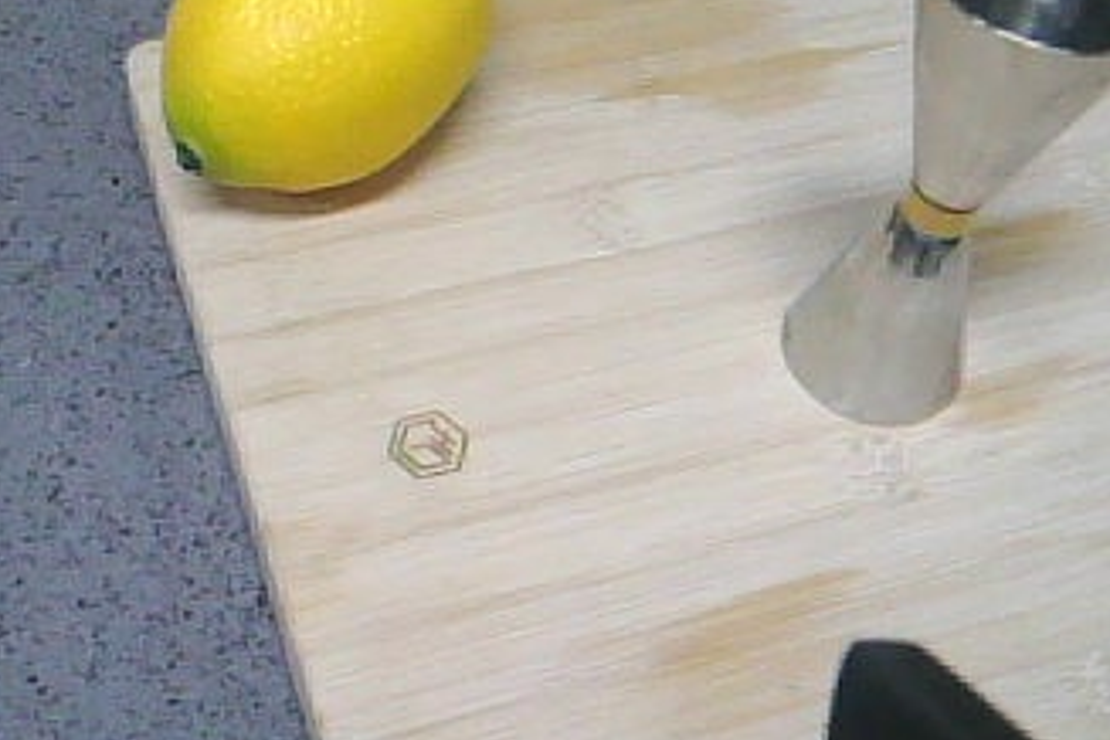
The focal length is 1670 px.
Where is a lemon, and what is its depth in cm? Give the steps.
Position in the image: (327, 25)
Edge pixels: (168, 27), (490, 27)
Span in pixels = 490 − 168 = 322 px
Actual span ≈ 7.3 cm
Distance from the camera = focal length × actual span ÷ span in pixels = 1670 × 7.3 ÷ 322 = 37.9 cm
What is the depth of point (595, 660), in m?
0.330
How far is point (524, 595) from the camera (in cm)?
33.8
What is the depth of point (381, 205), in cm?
40.1
